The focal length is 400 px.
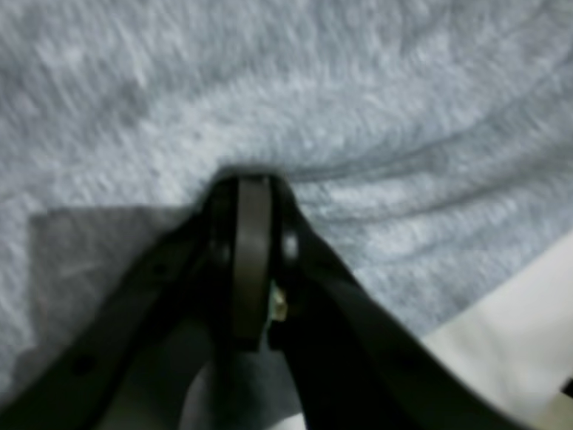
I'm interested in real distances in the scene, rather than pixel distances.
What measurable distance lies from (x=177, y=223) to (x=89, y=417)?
2.30 inches

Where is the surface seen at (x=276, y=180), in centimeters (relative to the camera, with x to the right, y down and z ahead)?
(-0.3, -0.9, 11.0)

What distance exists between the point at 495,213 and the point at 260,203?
82 millimetres

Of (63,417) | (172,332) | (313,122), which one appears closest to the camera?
(63,417)

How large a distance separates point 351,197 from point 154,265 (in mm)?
63

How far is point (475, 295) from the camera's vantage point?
0.454 feet

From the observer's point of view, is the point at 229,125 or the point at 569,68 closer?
the point at 229,125

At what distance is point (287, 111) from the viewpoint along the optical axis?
0.110m

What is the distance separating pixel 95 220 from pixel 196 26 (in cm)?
5.4

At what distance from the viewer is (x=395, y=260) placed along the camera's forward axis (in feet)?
0.423

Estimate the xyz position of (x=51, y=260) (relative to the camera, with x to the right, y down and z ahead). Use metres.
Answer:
(-0.057, 0.011, 0.092)

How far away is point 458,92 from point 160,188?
95mm

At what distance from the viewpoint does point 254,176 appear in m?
0.109

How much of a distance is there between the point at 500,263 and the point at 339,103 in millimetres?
77

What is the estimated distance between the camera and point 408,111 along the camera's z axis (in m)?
0.124

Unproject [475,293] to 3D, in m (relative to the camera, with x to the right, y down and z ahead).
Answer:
(0.062, 0.026, 0.138)

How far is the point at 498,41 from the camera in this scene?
140 mm

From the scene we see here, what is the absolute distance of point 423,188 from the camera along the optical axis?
0.132m

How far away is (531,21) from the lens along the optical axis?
14.4 cm

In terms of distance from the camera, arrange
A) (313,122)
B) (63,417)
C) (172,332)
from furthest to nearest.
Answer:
(313,122) → (172,332) → (63,417)

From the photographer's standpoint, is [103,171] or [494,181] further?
[494,181]

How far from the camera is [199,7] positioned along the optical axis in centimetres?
10.0

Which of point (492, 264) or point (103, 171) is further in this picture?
point (492, 264)
